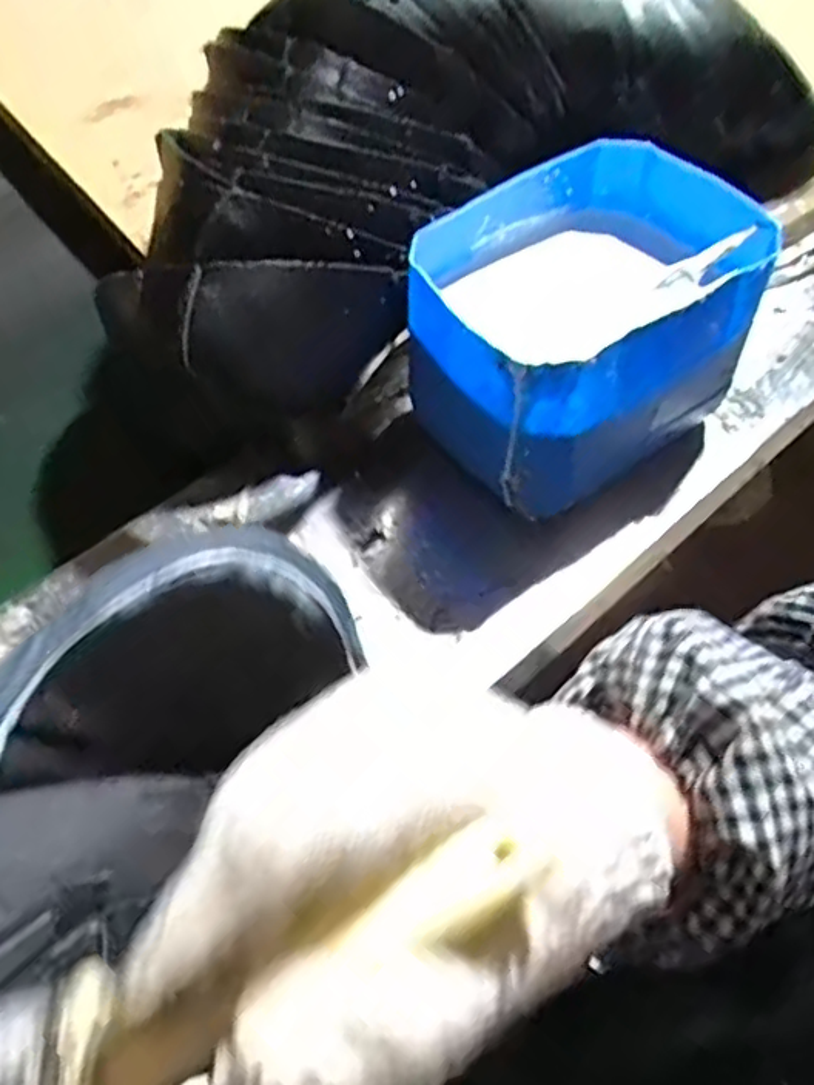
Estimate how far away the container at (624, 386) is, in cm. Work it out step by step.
Edge pixels: (419, 422), (755, 200)
Real size ≈ 24.0 cm
Apparent size = sqrt((755 - 419)^2 + (422 - 200)^2) = 403 px
Focal length ≈ 870 px
Depth = focal length * real size / apparent size = 870 * 24.0 / 403 = 51.8 cm
